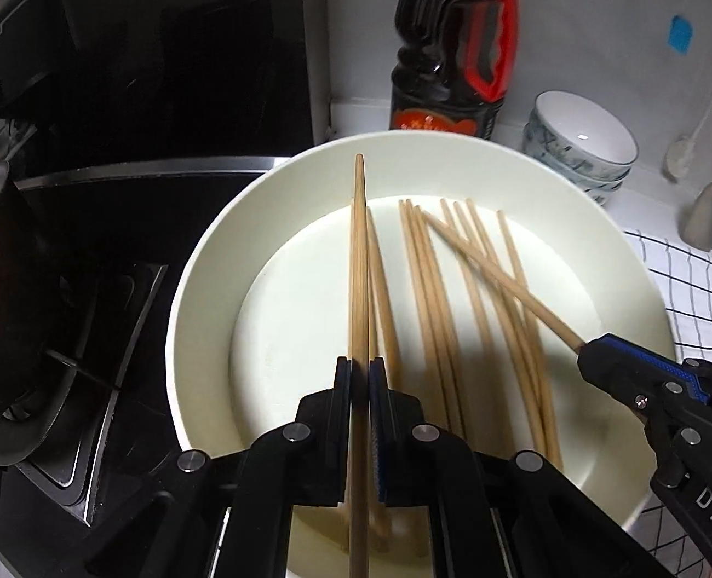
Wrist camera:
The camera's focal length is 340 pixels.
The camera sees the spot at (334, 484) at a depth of 2.6in.
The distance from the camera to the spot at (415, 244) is 9.3in.
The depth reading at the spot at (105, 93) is 9.9in.
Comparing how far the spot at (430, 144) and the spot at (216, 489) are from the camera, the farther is the spot at (430, 144).
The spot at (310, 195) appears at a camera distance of 9.1in.
